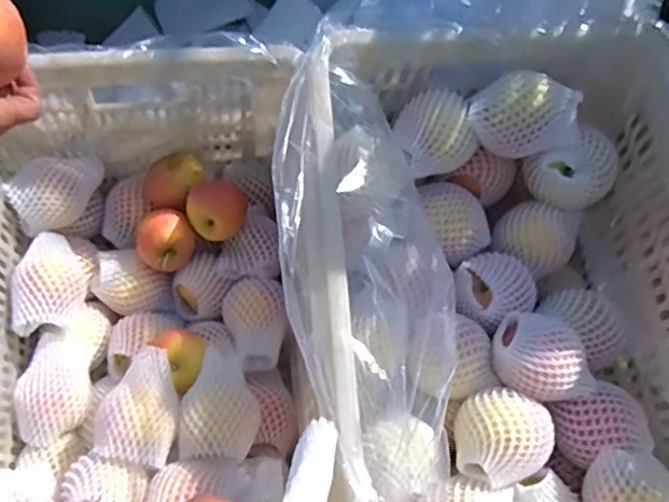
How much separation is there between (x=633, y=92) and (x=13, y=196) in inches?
26.69

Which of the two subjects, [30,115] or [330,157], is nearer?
[30,115]

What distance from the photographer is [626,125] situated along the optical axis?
0.722 metres

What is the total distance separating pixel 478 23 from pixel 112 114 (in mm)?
396

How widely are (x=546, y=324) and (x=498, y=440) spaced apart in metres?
0.131

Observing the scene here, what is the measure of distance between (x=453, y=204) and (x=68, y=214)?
1.465 feet

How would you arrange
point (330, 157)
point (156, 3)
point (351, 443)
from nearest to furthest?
point (351, 443) → point (330, 157) → point (156, 3)

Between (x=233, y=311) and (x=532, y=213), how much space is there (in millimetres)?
365

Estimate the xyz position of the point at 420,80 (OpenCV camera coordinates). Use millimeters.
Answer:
(89, -184, 704)

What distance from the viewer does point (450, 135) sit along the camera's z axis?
680 millimetres

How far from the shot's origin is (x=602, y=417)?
66.1 centimetres

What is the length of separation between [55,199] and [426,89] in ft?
1.420

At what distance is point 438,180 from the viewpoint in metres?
0.754

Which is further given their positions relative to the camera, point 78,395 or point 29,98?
point 78,395

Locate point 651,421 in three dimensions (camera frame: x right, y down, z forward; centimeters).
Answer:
(32.1, 17.7, 68.3)

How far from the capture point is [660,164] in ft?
2.215

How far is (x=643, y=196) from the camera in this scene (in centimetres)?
69.8

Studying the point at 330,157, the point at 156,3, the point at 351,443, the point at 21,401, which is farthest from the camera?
the point at 156,3

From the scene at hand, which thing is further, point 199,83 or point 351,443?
point 199,83

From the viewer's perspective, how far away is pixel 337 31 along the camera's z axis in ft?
2.070

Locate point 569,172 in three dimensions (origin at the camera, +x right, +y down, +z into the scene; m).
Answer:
(0.247, -0.083, 0.712)

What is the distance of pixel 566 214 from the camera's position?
751 mm

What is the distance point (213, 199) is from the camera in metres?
0.712
